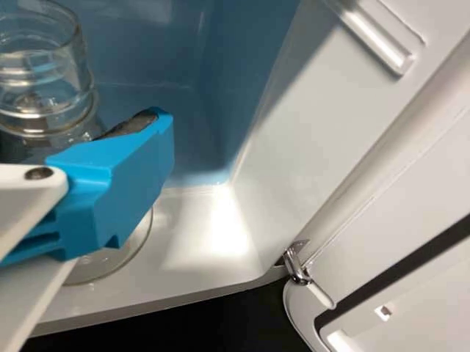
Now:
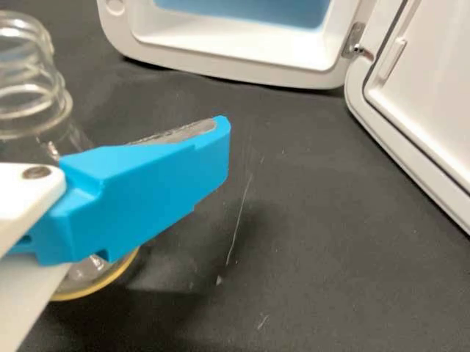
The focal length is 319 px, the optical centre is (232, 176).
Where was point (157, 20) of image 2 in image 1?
out of view
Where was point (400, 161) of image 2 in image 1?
out of view
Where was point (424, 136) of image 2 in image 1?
out of view
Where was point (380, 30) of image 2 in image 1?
[344, 278]
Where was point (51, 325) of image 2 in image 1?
out of view
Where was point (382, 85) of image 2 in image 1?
[347, 337]
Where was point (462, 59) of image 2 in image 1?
out of view
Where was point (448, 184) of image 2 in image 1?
out of view
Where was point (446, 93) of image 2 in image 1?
out of view
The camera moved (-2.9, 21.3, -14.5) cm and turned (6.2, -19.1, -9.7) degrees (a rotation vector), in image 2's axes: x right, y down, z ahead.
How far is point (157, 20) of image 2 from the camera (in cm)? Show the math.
Same point in image 1: out of view, so can't triangulate
Estimated depth ≈ 35.5 cm
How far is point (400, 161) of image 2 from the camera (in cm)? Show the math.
Same point in image 1: out of view, so can't triangulate
Estimated depth ≈ 29.1 cm
